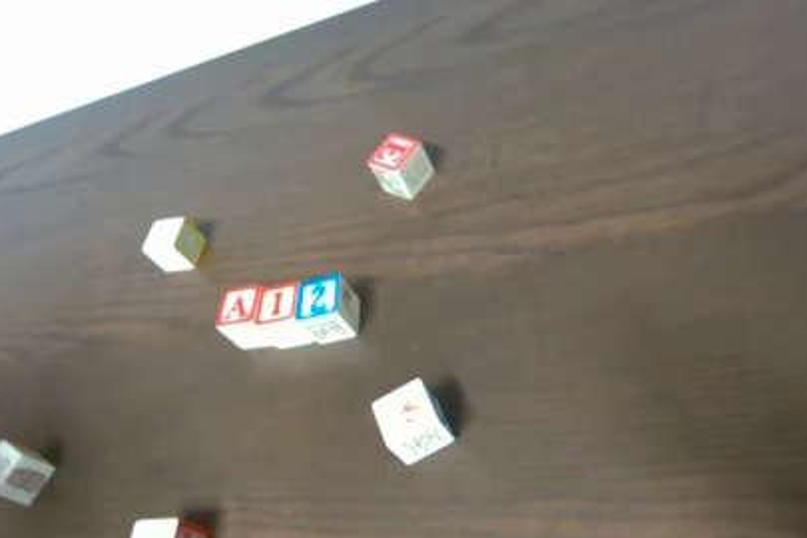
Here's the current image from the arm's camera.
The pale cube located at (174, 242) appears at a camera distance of 19.3 in.
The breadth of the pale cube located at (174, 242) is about 1.7 in.
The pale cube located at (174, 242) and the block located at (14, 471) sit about 7.6 in from each other.
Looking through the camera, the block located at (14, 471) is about 17.0 in away.
